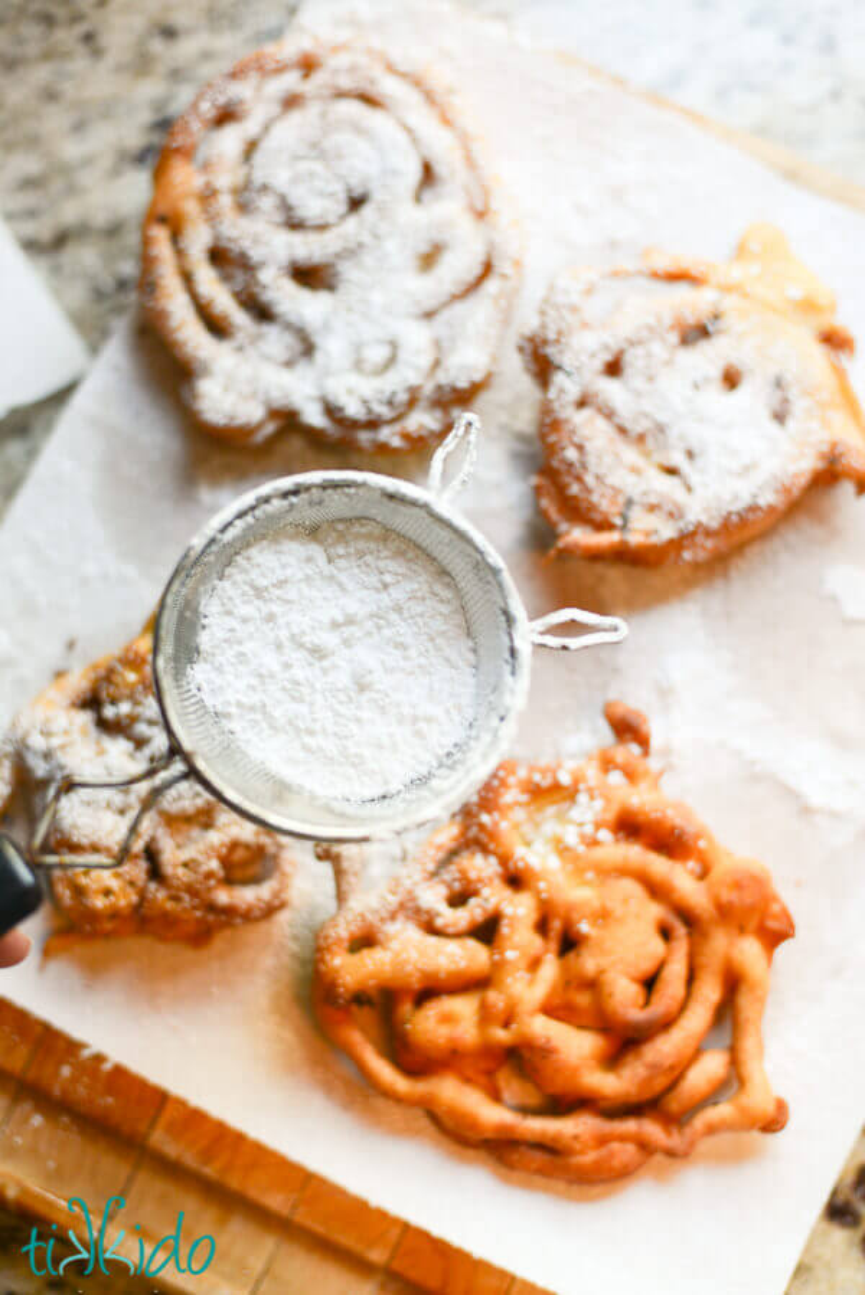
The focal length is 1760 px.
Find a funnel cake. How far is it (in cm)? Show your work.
Pixel: (565, 971)
Edge pixels: (315, 980), (769, 962)
Span in the image = √((769 - 315)² + (980 - 962)²) = 454 px
Actual span ≈ 10.2 cm
Distance from the camera = focal length × actual span / span in the image = 1760 × 10.2 / 454 = 39.5 cm
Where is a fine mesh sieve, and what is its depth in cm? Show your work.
Pixel: (482, 623)
Edge pixels: (175, 744), (499, 562)
Span in the image = √((499 - 175)² + (744 - 562)²) = 372 px
Actual span ≈ 7.7 cm
Distance from the camera = focal length × actual span / span in the image = 1760 × 7.7 / 372 = 36.4 cm
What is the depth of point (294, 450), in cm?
43.4
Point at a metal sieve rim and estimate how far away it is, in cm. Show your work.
Pixel: (473, 758)
Edge pixels: (167, 582), (511, 732)
Span in the image = √((511 - 167)² + (732 - 582)²) = 375 px
Actual span ≈ 7.7 cm
Distance from the camera = focal length × actual span / span in the image = 1760 × 7.7 / 375 = 36.1 cm
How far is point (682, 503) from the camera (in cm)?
41.0
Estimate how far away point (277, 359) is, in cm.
42.5
